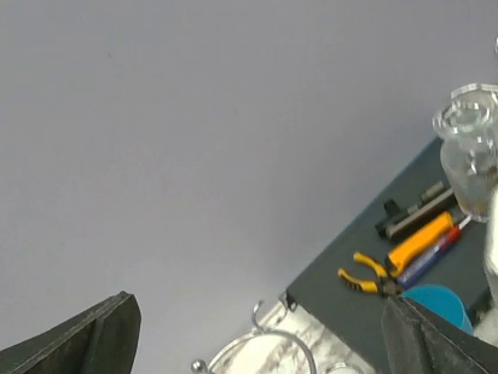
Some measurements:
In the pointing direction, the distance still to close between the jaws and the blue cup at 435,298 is 211 millimeters.
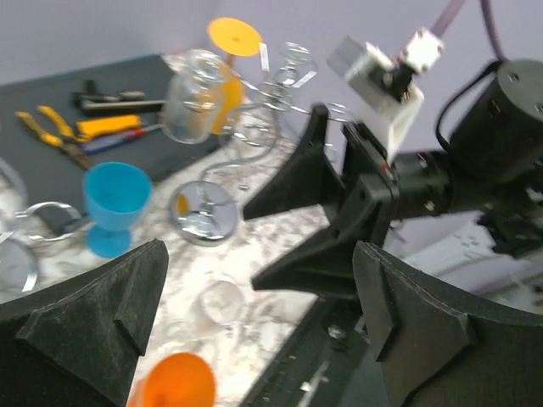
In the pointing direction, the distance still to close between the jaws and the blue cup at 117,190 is 264 millimeters.
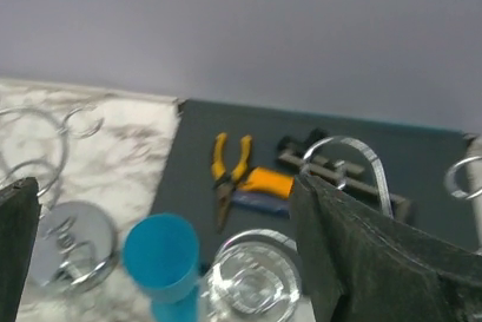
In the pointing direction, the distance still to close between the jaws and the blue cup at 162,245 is 170 millimeters.
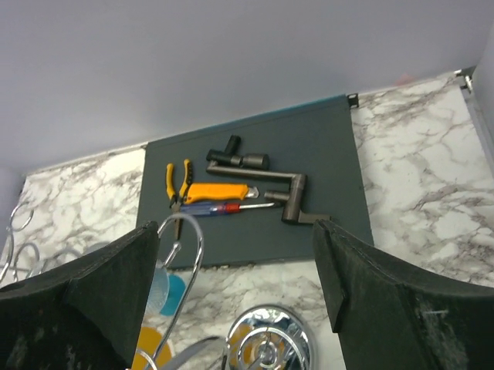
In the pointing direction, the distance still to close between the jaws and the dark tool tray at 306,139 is 339 millimeters.
